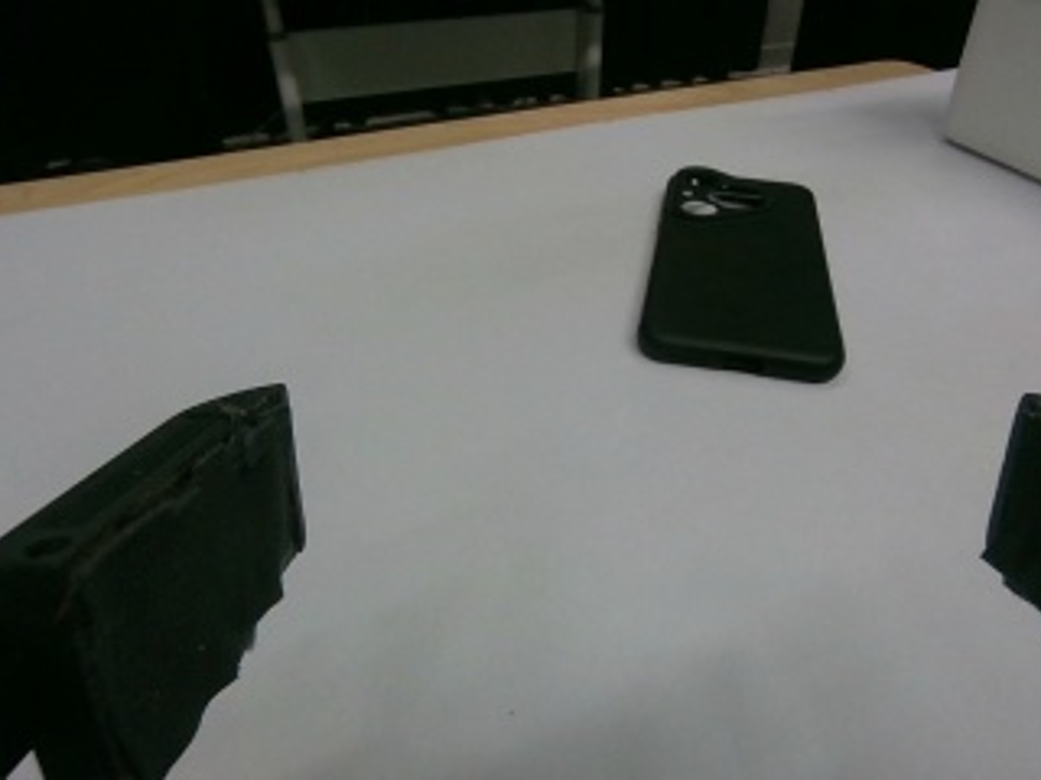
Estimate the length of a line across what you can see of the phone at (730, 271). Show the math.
Actual span ≈ 7.5 cm
Edges: (654, 261), (832, 285)
Span in pixels = √((832 - 654)² + (285 - 261)²) = 180 px
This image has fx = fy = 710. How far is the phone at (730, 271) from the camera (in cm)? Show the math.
Depth = focal length × actual span / span in pixels = 710 × 7.5 / 180 = 29.6 cm
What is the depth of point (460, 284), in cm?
30.4
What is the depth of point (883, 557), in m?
0.201
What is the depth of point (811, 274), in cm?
30.4
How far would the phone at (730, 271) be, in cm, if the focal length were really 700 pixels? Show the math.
Depth = focal length × actual span / span in pixels = 700 × 7.5 / 180 = 29.2 cm
